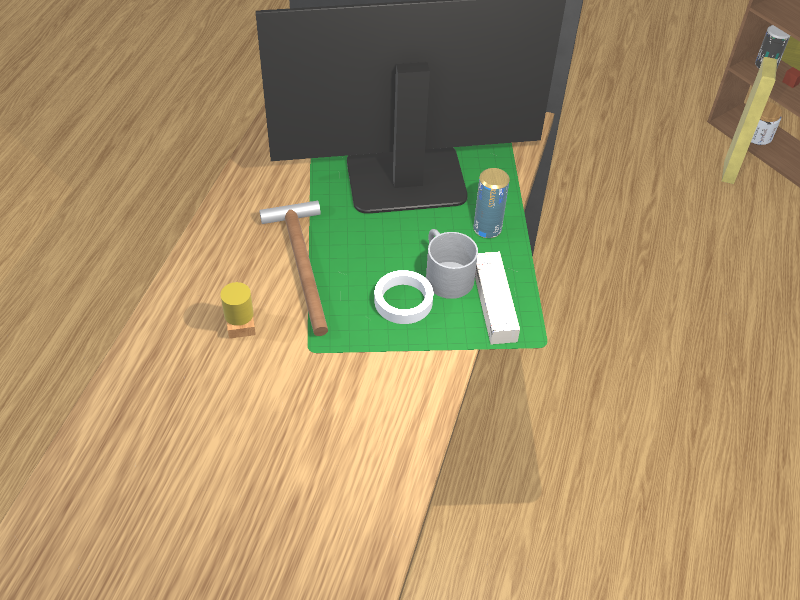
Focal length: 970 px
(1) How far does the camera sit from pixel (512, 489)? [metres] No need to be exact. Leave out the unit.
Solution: 2.2
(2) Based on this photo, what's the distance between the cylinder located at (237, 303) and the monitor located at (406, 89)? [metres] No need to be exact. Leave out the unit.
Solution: 0.5
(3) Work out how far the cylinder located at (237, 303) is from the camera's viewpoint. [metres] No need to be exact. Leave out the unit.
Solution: 1.6
